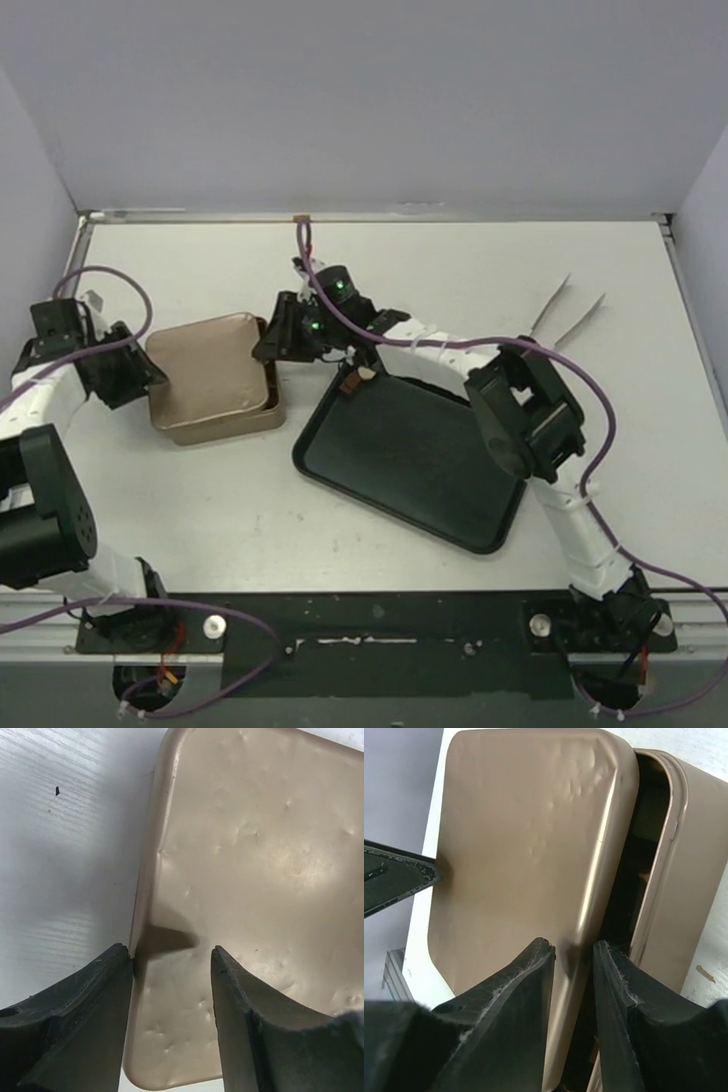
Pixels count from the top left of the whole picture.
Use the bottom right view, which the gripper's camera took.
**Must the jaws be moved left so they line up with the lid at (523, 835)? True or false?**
true

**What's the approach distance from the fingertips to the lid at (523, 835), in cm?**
5.0 centimetres

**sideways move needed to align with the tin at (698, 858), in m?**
right by 0.055 metres

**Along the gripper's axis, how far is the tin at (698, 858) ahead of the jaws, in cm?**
2.6 centimetres

